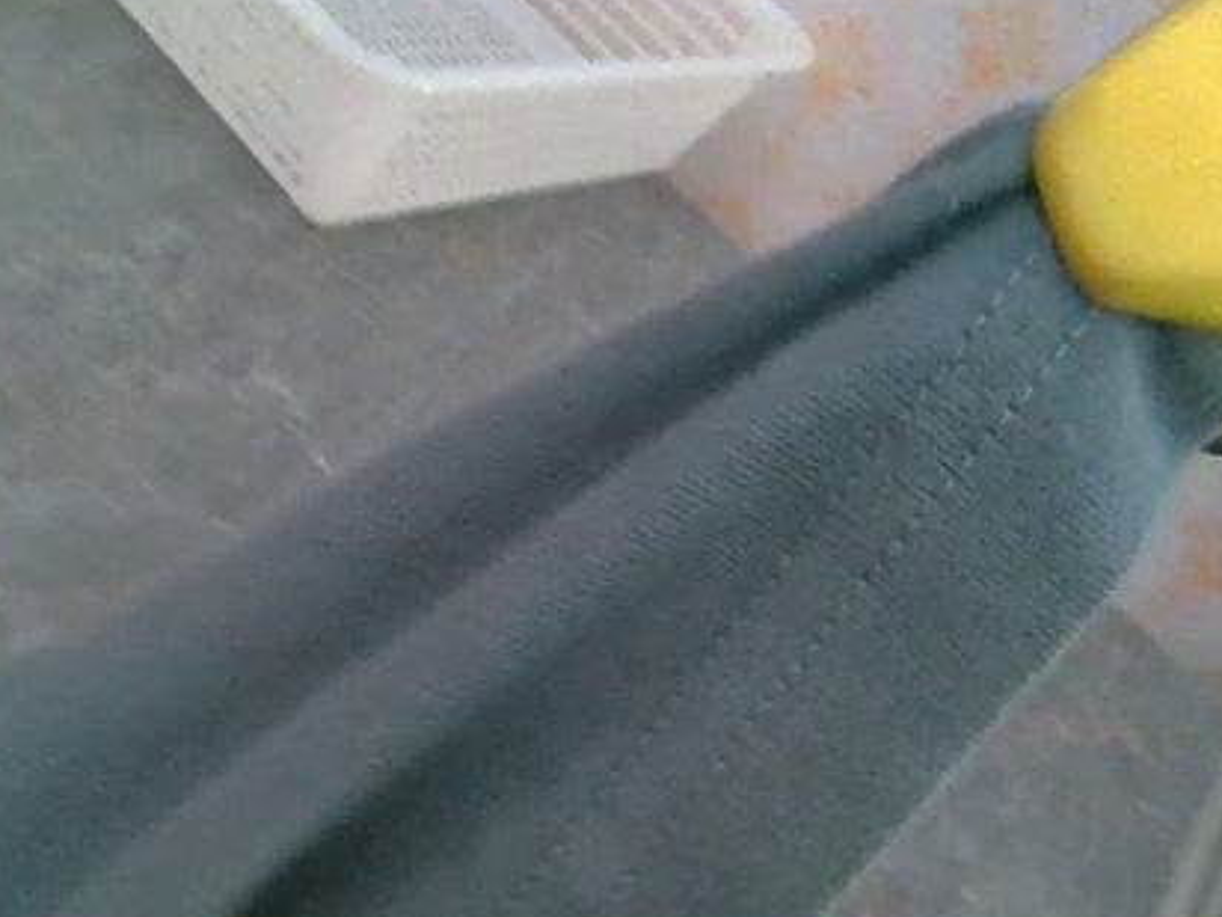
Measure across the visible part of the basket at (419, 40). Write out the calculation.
Real span ≈ 34.6 cm
Edge pixels: (161, 45), (808, 45)
Apparent span = 808 − 161 = 647 px
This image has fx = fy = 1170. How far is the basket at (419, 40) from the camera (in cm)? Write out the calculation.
Distance = focal length × real span ÷ apparent span = 1170 × 34.6 ÷ 647 = 62.6 cm
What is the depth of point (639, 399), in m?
0.096
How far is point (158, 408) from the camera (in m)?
0.428
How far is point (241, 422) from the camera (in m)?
0.441
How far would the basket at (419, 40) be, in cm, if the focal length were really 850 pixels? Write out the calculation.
Distance = focal length × real span ÷ apparent span = 850 × 34.6 ÷ 647 = 45.5 cm
